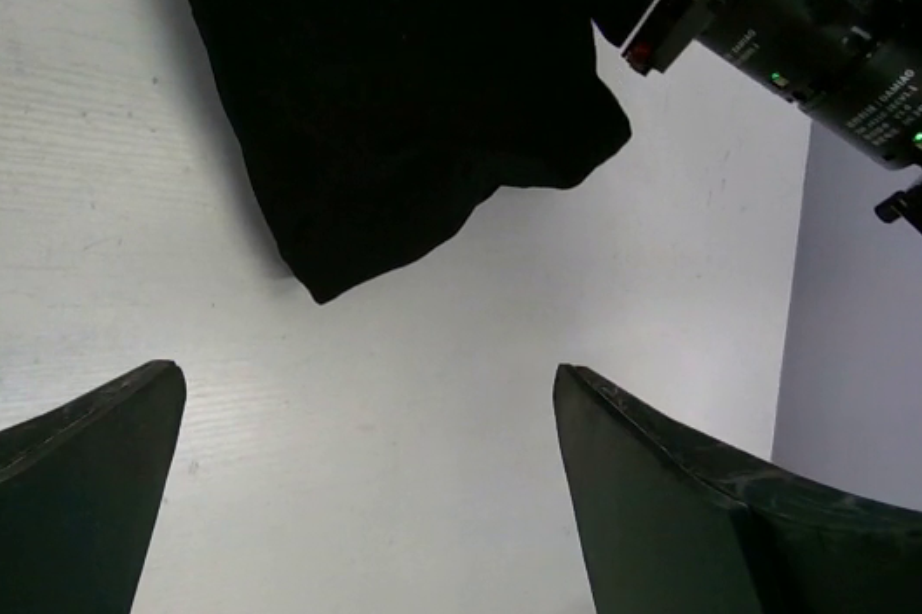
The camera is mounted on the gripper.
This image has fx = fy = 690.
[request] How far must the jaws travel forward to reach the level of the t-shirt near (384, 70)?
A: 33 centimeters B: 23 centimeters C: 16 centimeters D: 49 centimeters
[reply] B
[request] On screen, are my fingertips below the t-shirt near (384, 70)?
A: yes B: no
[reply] A
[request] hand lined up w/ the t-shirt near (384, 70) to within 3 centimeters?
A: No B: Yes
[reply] A
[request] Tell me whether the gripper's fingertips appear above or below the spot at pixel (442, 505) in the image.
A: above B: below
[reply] A
